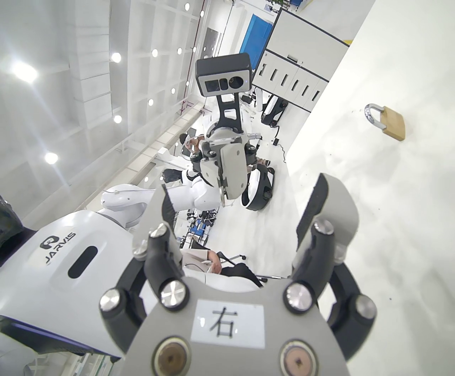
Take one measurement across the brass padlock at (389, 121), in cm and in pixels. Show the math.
True size ≈ 6.5 cm
Opposite edges: (364, 108), (405, 130)
Size in the image = √((405 − 364)² + (130 − 108)²) = 47 px
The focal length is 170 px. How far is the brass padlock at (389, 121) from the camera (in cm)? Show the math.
Distance = focal length × true size ÷ size in the image = 170 × 6.5 ÷ 47 = 23.5 cm
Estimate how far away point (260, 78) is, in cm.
208.3
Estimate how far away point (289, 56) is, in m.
1.893
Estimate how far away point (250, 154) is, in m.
0.216
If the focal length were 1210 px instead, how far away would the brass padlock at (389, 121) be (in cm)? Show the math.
Distance = focal length × true size ÷ size in the image = 1210 × 6.5 ÷ 47 = 167.3 cm
